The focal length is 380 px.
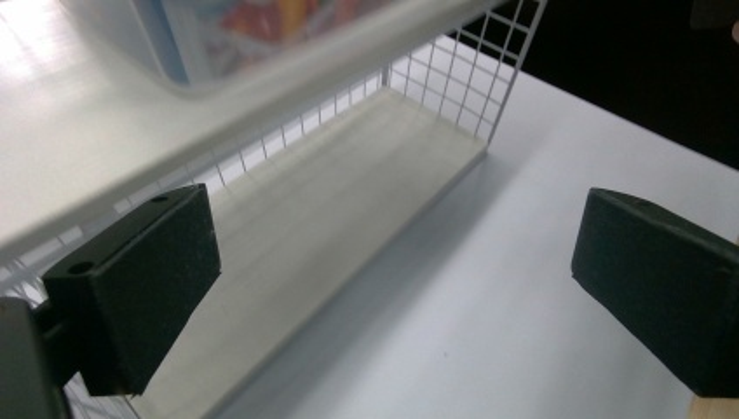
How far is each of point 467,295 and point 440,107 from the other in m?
0.239

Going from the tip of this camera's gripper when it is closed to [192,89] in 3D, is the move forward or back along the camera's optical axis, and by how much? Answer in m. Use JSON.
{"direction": "forward", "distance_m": 0.024}

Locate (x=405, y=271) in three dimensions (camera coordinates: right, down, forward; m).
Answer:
(0.031, 0.054, 0.330)

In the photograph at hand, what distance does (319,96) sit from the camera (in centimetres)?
16.1

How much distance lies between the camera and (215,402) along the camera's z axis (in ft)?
0.809

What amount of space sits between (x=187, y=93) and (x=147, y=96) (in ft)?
0.053

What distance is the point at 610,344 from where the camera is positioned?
0.301 metres

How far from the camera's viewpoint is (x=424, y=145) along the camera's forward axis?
0.409 metres

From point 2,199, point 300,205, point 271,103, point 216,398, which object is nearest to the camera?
point 2,199

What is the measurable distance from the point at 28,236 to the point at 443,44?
572mm

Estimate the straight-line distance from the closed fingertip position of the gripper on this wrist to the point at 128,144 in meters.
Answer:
0.093

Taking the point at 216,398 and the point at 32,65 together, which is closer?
the point at 32,65

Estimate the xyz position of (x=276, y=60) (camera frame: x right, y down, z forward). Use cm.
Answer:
(-3.7, -6.0, 15.1)

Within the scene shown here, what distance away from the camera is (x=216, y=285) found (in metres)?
0.296

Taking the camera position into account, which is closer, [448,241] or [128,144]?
[128,144]

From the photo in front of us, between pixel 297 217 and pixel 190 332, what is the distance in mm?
124

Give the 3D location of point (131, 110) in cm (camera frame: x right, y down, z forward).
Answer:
(-8.5, -3.5, 13.4)

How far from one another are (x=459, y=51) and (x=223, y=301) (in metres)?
0.477

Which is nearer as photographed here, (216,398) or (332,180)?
(216,398)

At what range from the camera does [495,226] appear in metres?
0.367

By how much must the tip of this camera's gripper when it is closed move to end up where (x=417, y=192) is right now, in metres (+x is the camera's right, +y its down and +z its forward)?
(0.036, -0.018, 0.255)

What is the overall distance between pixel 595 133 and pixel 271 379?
1.489 ft

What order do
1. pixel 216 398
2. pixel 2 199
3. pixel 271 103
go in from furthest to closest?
pixel 216 398, pixel 271 103, pixel 2 199

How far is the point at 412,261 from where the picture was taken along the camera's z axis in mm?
337

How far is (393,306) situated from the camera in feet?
1.016

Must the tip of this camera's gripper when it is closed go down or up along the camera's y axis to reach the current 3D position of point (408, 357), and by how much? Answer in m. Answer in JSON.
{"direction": "down", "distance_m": 0.109}

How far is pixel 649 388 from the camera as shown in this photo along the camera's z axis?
11.10 inches
